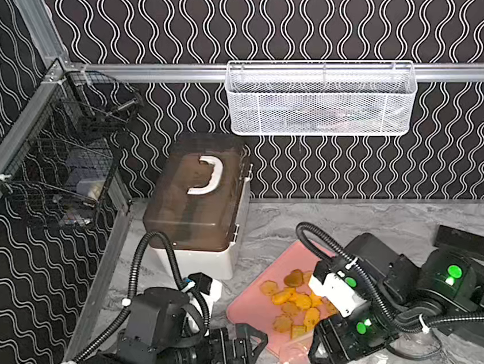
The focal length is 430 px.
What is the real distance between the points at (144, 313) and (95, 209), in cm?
35.0
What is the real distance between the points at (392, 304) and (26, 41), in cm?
88.3
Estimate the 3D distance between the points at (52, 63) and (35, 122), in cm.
17.2
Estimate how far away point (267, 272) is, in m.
1.071
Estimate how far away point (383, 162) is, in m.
1.173
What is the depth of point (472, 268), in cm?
46.2
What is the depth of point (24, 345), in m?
0.841
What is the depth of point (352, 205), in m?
1.232
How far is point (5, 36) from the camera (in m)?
0.787
